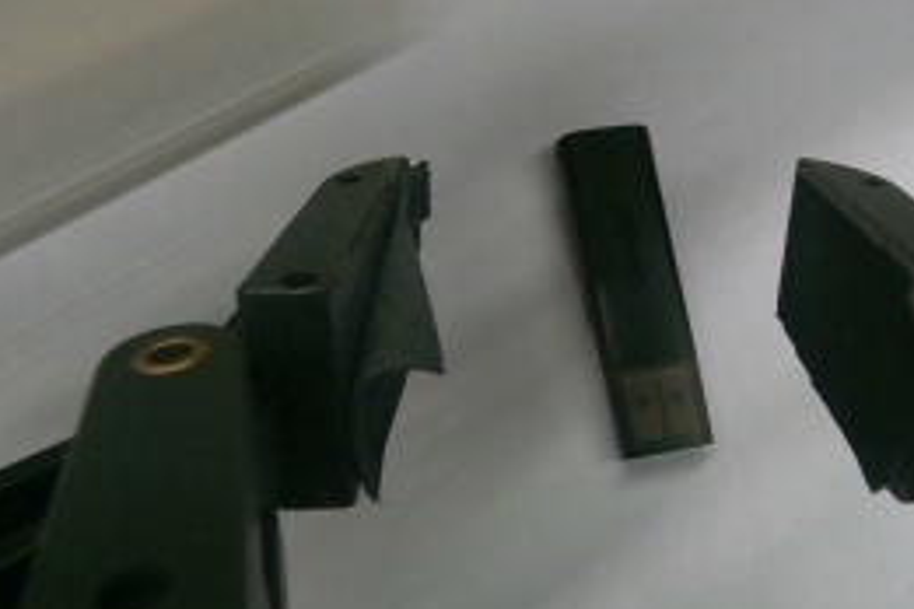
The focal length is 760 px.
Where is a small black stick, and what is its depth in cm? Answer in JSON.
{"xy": [632, 281], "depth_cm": 13.8}
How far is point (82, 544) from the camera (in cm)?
5.5
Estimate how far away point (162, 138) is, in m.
0.143
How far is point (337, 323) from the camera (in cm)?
7.8
